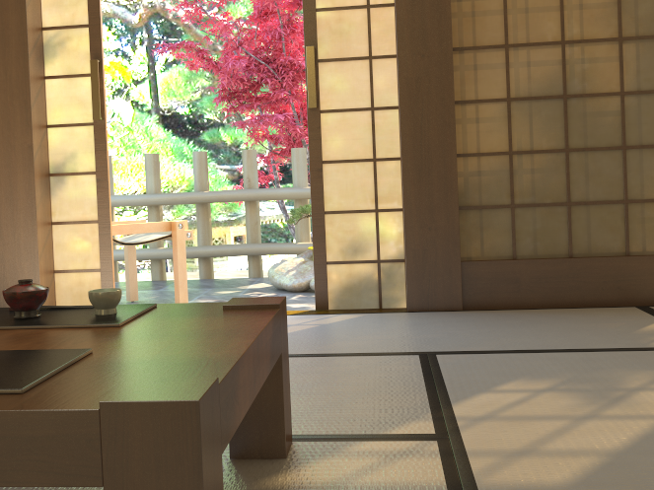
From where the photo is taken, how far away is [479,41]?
412 centimetres

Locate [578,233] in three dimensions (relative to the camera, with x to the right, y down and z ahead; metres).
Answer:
(1.17, -0.06, 4.16)

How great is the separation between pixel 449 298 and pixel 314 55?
4.36 ft

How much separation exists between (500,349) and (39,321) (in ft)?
5.97

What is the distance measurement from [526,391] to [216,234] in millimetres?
8174

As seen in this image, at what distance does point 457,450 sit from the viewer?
79.5 inches

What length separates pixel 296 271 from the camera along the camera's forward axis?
6.04 meters

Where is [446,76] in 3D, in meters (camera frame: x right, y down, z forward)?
(0.55, -0.78, 4.05)

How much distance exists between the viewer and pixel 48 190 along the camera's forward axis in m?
4.39

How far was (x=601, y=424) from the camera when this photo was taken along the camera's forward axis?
2.19 m

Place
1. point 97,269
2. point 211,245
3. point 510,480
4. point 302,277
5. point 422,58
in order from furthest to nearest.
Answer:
1. point 211,245
2. point 302,277
3. point 97,269
4. point 422,58
5. point 510,480

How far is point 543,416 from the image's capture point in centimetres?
228

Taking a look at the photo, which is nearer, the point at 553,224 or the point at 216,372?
the point at 216,372

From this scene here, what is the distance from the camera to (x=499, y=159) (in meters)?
4.16

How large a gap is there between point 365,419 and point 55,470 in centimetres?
127

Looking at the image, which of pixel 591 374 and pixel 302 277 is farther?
pixel 302 277

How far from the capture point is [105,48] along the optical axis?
10.1m

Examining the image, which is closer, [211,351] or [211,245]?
[211,351]

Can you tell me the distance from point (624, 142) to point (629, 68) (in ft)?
1.12

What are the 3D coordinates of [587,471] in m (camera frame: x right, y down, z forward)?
(0.53, 0.46, 1.85)

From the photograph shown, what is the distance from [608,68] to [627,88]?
127 millimetres

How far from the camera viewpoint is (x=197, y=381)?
3.94ft

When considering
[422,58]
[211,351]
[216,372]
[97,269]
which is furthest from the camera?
[97,269]
